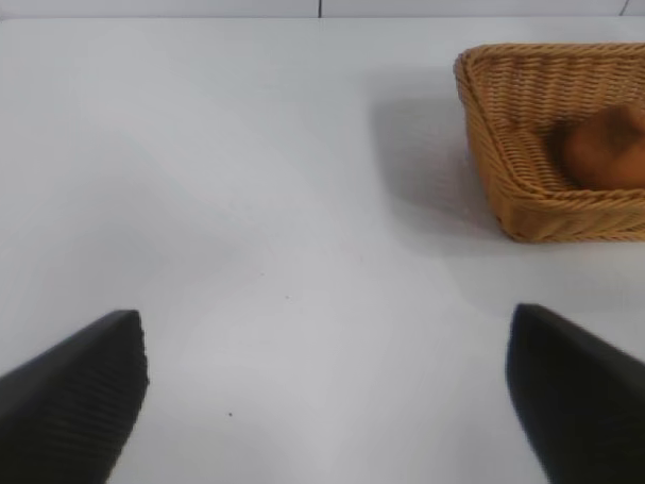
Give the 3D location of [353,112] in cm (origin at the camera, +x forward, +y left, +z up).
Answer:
(56.8, -3.2, 13.5)

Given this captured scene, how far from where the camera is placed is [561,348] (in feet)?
0.329

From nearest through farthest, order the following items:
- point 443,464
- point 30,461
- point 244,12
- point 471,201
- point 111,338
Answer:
point 30,461, point 111,338, point 443,464, point 471,201, point 244,12

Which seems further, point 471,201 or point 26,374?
point 471,201

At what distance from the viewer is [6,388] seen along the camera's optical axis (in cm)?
8.5

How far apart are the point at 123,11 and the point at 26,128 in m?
0.210

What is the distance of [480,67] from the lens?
48.5cm

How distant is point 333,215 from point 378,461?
0.685 feet

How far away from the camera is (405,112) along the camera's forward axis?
57.0 cm

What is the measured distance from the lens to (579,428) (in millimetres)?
96

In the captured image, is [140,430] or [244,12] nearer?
[140,430]

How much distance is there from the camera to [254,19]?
670 millimetres

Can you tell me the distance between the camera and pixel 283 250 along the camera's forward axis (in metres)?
0.453

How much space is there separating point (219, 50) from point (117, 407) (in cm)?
58.1

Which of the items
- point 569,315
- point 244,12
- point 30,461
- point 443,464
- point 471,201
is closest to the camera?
point 30,461

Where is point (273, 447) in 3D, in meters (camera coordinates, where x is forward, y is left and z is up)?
(0.353, 0.031, -0.130)

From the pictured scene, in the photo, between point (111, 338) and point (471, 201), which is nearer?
point (111, 338)

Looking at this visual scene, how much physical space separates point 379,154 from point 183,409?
29.2cm

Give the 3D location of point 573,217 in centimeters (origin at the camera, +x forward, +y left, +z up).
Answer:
(40.0, -18.4, 1.8)

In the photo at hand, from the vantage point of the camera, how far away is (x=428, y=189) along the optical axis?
0.501 m

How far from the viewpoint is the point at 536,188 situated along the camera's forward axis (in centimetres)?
38.7

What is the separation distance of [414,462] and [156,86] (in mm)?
449

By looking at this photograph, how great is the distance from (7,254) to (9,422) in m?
0.422
